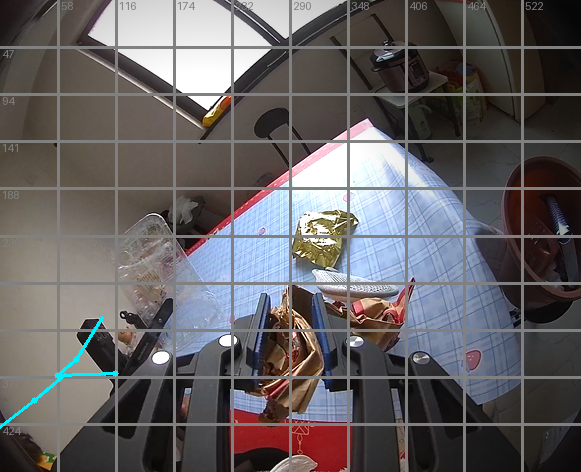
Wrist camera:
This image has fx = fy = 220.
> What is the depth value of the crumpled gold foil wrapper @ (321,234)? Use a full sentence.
The camera sees the crumpled gold foil wrapper @ (321,234) at a depth of 42.5 cm.
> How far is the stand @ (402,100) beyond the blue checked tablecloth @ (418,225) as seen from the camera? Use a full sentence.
Seen from the camera, the stand @ (402,100) lies further off than the blue checked tablecloth @ (418,225) by about 56.8 cm.
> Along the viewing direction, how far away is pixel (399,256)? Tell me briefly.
The camera is separated from pixel (399,256) by 31.2 cm.
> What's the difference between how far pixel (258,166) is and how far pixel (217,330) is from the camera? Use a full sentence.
The front-to-back separation from pixel (217,330) back to pixel (258,166) is 91.4 cm.
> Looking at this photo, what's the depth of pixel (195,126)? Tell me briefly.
The distance from the camera to pixel (195,126) is 119.1 cm.
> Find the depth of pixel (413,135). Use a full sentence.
By my estimate, pixel (413,135) is 102.7 cm from the camera.
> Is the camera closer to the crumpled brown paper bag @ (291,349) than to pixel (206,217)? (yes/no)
yes
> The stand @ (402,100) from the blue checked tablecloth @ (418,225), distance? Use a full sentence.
The stand @ (402,100) and the blue checked tablecloth @ (418,225) sit about 97.8 cm from each other.
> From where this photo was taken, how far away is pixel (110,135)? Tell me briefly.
Pixel (110,135) lies at roughly 105.1 cm from the camera.
